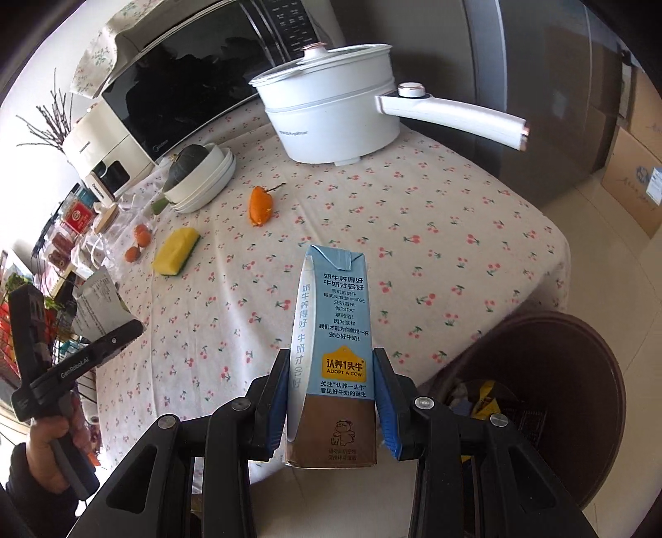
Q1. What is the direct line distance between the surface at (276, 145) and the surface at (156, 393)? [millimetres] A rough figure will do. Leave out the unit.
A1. 524

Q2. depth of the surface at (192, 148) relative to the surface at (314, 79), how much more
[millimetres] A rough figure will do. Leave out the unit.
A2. 154

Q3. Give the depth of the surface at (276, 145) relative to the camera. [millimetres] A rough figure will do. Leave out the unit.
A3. 487

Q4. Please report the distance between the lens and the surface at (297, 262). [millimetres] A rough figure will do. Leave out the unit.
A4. 291

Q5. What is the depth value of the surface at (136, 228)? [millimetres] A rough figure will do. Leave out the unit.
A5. 479

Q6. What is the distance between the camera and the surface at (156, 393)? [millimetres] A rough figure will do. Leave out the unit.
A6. 269

